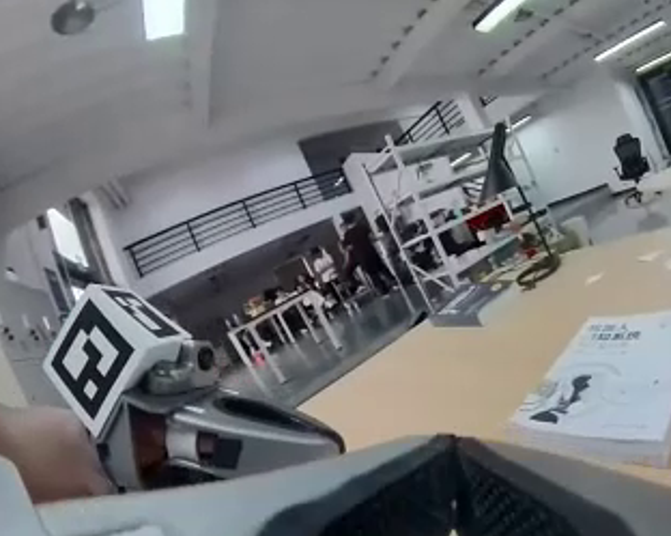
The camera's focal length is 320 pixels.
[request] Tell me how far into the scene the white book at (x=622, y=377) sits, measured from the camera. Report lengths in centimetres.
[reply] 27.2 cm
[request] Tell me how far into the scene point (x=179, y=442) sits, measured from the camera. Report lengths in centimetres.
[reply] 19.0 cm
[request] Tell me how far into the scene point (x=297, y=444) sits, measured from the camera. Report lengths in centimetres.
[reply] 18.6 cm
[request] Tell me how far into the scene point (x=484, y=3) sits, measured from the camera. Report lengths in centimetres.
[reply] 239.1 cm
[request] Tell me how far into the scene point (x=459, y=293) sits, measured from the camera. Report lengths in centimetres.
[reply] 98.1 cm
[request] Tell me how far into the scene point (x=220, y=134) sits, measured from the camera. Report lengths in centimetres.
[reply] 287.9 cm
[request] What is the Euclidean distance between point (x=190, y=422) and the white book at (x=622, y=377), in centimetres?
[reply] 42.6 cm
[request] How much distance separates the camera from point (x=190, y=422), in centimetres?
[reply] 18.9 cm
